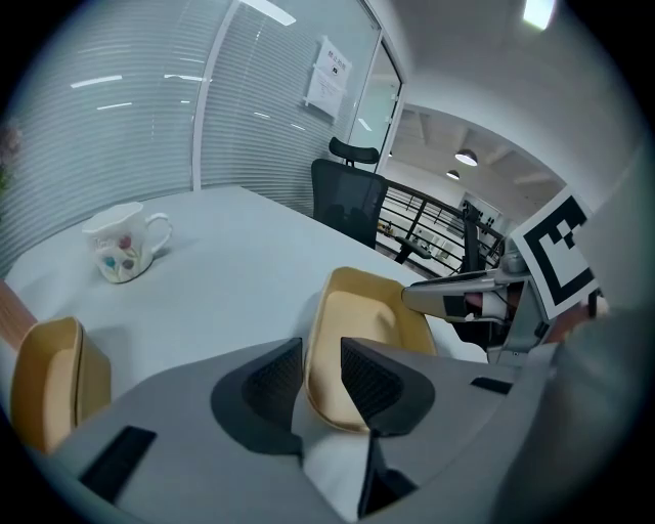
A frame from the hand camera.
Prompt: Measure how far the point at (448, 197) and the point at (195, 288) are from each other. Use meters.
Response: 5.004m

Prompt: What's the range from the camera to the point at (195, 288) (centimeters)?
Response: 16.3cm

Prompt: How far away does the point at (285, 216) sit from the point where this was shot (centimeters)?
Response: 42.1cm

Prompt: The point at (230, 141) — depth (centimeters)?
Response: 50.3cm

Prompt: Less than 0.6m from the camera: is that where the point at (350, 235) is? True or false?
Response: false

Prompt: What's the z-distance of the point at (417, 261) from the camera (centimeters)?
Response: 228.3cm

